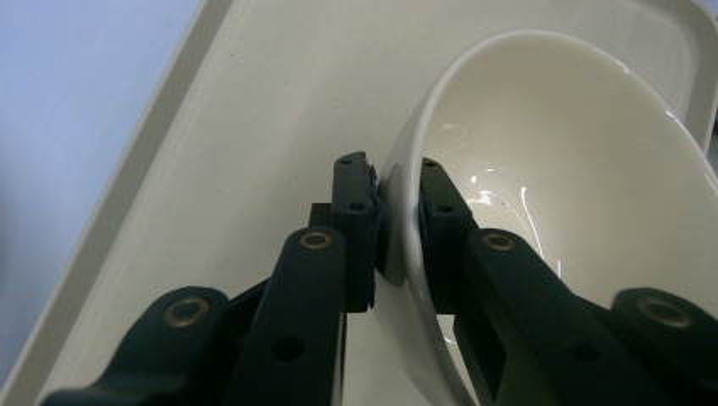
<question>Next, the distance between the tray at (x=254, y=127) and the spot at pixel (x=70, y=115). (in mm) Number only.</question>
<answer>84</answer>
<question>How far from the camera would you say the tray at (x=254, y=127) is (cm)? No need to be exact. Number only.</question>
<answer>18</answer>
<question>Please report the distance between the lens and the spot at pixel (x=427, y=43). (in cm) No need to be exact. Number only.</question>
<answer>19</answer>
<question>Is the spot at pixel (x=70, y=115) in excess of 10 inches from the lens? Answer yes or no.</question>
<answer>No.</answer>
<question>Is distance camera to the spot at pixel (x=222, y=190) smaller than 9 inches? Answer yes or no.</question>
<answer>Yes.</answer>
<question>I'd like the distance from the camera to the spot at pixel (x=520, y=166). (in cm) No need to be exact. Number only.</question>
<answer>16</answer>
